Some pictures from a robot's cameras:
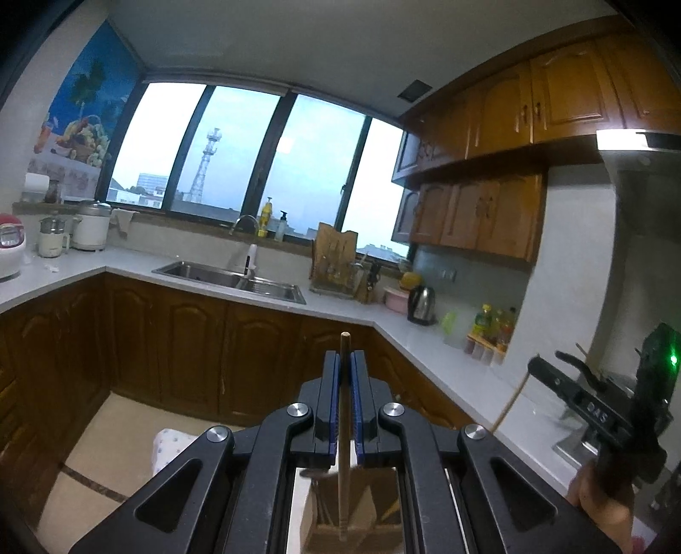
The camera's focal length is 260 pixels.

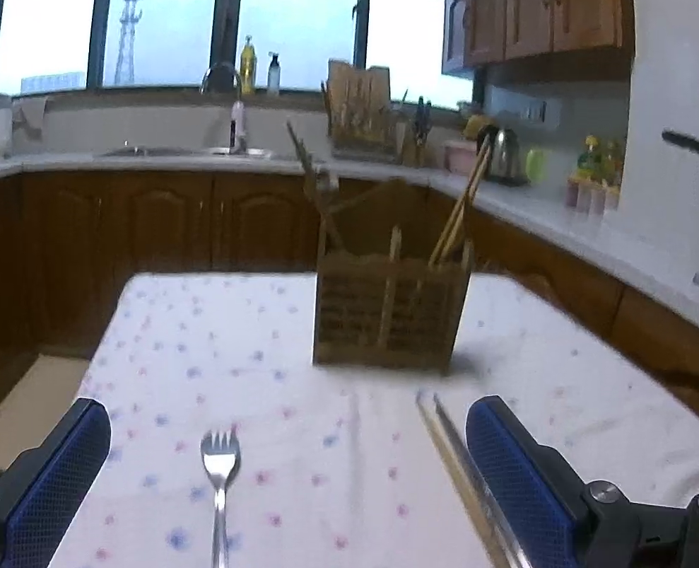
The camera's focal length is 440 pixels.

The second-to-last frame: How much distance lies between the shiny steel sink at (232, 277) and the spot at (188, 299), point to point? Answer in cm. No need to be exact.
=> Approx. 42cm
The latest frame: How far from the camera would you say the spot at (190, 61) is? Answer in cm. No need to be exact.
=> Approx. 178cm
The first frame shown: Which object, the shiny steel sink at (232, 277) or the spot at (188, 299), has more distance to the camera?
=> The shiny steel sink at (232, 277)
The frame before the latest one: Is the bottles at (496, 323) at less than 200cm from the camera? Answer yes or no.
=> Yes
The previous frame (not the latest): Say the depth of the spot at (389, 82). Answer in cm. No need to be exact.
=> Approx. 130cm
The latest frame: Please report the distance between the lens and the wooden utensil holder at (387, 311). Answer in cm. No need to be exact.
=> Approx. 42cm
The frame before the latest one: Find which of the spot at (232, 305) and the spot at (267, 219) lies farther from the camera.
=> The spot at (267, 219)
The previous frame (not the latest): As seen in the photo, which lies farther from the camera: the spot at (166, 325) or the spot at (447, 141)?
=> The spot at (447, 141)
